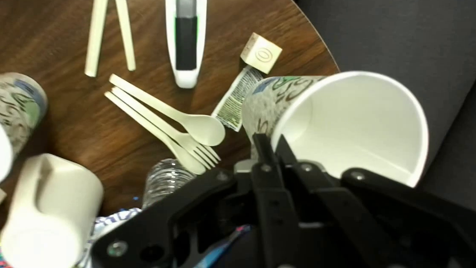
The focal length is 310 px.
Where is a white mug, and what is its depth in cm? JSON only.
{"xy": [76, 187], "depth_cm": 35.5}
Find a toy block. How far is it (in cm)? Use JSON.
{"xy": [261, 54], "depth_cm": 32.9}
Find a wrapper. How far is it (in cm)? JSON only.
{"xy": [235, 103], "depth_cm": 36.9}
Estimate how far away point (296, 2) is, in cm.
124.5
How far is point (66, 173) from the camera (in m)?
0.364
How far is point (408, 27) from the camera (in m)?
1.051
